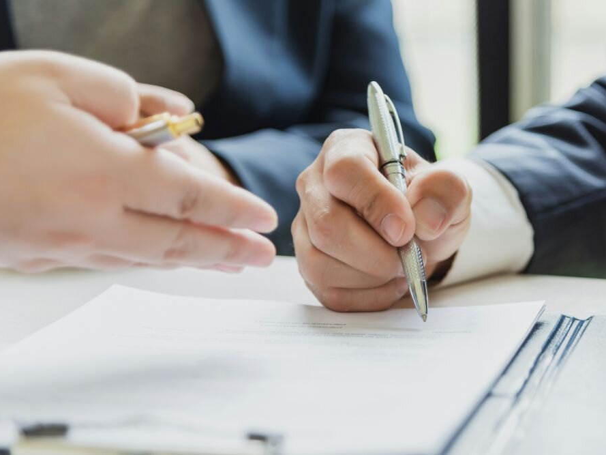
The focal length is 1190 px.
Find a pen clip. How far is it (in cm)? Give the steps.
Pixel: (397, 125)
Edges: (384, 93), (405, 159)
Apparent size = √((405 − 384)² + (159 − 93)²) = 69 px
Physical size ≈ 4.0 cm
Distance from the camera = focal length × physical size ÷ apparent size = 1190 × 4.0 ÷ 69 = 69.0 cm
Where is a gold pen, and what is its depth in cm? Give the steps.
Pixel: (165, 128)
Edges: (126, 134), (203, 121)
Apparent size = √((203 − 126)² + (134 − 121)²) = 78 px
Physical size ≈ 3.5 cm
Distance from the camera = focal length × physical size ÷ apparent size = 1190 × 3.5 ÷ 78 = 53.4 cm
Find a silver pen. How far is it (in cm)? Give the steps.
Pixel: (398, 181)
Edges: (373, 81), (425, 320)
Apparent size = √((425 − 373)² + (320 − 81)²) = 245 px
Physical size ≈ 13.6 cm
Distance from the camera = focal length × physical size ÷ apparent size = 1190 × 13.6 ÷ 245 = 66.1 cm
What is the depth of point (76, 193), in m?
0.53
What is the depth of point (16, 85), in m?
0.52
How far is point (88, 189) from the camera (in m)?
0.53
